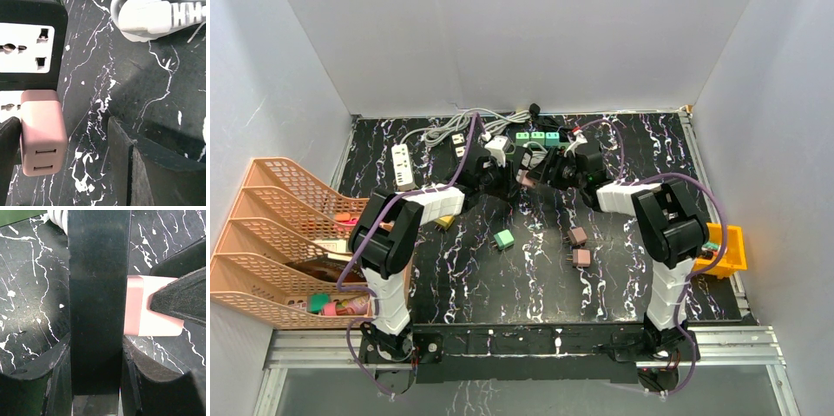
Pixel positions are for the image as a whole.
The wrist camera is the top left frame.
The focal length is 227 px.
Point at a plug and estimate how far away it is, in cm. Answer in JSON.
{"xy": [43, 131], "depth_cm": 13.5}
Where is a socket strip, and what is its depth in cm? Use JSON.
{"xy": [22, 14], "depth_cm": 12.2}
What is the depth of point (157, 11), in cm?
14.5
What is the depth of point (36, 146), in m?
0.133
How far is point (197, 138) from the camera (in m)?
0.157
